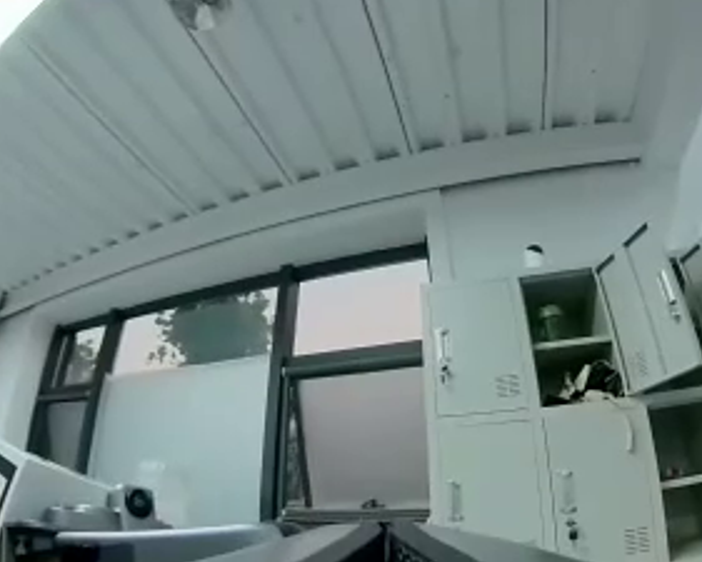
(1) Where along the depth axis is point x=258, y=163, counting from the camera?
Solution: 2.16 metres
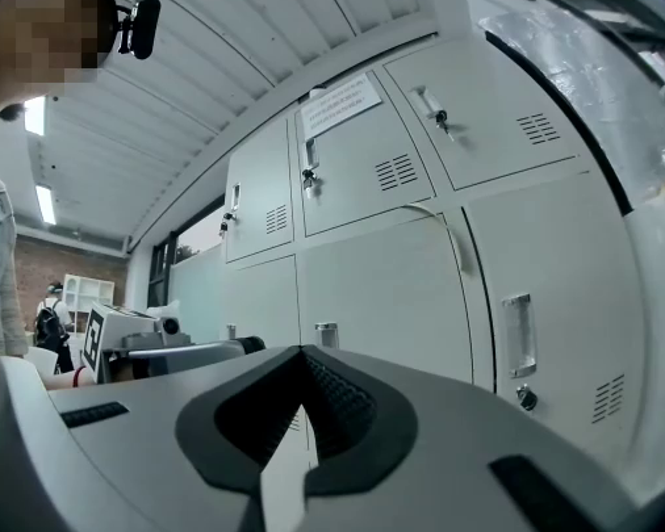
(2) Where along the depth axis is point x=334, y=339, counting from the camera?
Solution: 0.35 metres
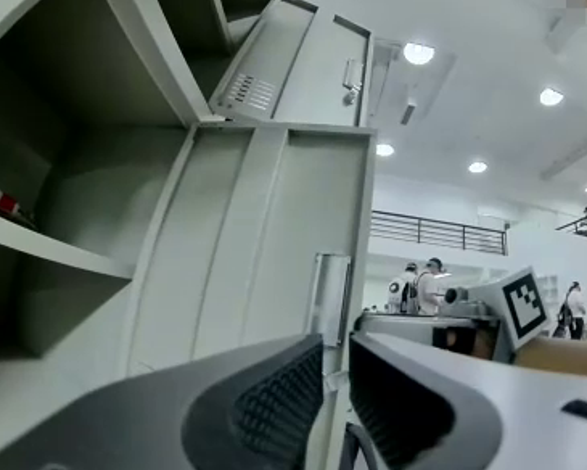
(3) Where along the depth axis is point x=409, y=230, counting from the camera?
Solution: 5.86 metres
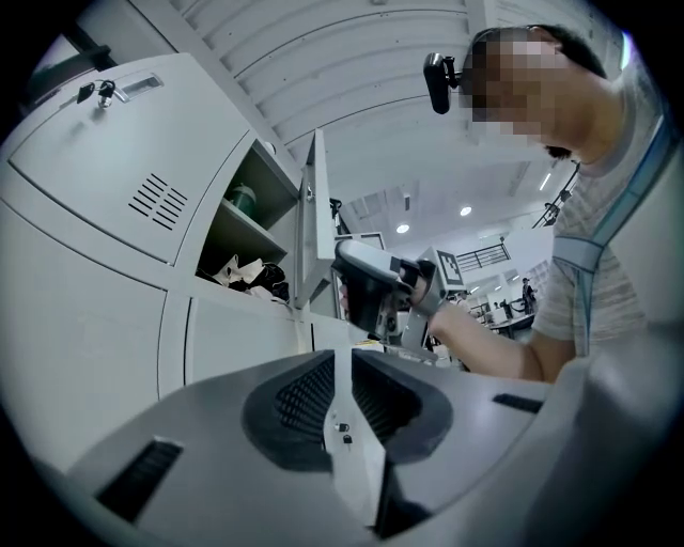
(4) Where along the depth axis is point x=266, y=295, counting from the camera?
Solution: 0.33 metres
